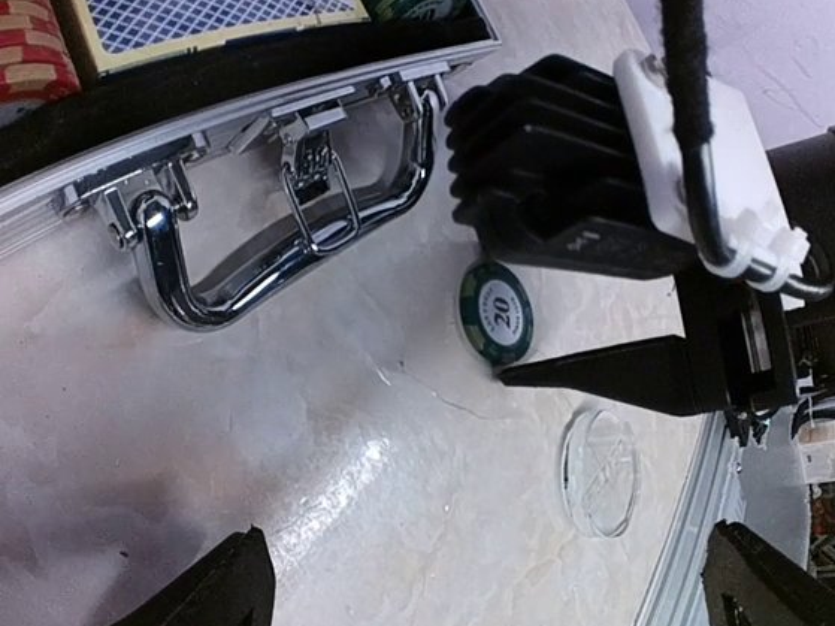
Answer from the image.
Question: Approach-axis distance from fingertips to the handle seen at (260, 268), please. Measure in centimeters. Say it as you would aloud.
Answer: five centimetres

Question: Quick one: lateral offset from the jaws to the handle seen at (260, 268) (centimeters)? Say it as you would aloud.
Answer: left by six centimetres

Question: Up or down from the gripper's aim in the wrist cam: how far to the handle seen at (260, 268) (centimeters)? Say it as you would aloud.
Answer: up by four centimetres

